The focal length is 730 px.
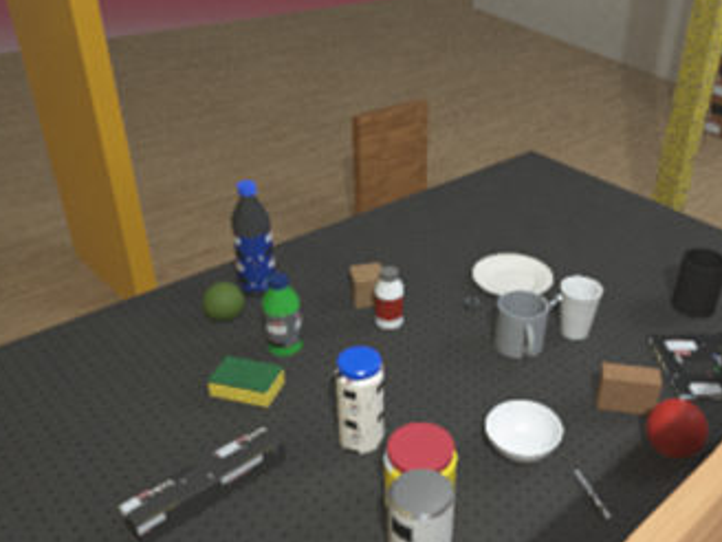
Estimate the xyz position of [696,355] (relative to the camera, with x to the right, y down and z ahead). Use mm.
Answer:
(562, 143, 1151)

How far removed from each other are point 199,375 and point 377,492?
367mm

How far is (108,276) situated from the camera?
8.368ft

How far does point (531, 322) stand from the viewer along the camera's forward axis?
114.3 cm

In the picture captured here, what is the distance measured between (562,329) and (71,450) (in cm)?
76.5

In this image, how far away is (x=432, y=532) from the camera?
0.802 m

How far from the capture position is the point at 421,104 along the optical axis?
2.628m

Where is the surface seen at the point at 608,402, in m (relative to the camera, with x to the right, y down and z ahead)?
(0.374, 0.199, 1.058)

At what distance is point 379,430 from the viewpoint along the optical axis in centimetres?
100.9

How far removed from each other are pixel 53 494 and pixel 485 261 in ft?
2.670

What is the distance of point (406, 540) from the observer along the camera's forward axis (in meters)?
0.814

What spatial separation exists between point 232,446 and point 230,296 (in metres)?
0.329

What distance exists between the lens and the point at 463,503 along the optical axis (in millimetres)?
935

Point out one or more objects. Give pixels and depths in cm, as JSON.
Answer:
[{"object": "mug", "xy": [520, 331], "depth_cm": 115.3}, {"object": "jar", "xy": [359, 399], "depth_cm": 96.2}, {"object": "bowl", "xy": [522, 430], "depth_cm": 103.3}, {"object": "bottle", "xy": [282, 316], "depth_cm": 117.0}]

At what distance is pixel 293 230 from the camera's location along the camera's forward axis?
2.910 m
